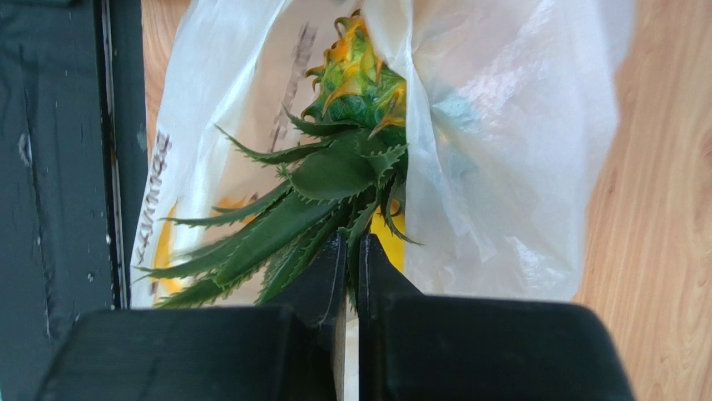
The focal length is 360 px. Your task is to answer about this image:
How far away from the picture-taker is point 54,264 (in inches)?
13.48

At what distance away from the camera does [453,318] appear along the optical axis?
3.3 cm

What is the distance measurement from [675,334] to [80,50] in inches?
25.34

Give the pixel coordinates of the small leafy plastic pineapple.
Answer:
[355,84]

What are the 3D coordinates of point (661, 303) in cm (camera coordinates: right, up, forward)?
(32.3, -10.8, 36.9)

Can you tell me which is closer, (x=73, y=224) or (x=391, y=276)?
(x=391, y=276)

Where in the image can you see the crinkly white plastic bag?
[502, 125]

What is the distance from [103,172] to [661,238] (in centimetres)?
54.6

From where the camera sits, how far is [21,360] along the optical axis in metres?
0.357

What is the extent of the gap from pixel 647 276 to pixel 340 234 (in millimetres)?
386

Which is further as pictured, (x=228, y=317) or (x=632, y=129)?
(x=632, y=129)

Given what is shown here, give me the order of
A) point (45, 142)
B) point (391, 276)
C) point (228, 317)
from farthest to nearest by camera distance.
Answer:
1. point (45, 142)
2. point (391, 276)
3. point (228, 317)

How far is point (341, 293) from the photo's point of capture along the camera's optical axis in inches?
3.55

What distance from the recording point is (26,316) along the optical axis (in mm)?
349

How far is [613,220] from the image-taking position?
0.352 meters

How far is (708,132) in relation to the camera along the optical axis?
1.108 feet

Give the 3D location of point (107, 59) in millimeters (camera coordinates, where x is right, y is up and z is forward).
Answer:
(-218, 124, 316)

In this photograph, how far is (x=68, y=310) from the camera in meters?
0.351

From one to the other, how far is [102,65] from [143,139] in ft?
0.235
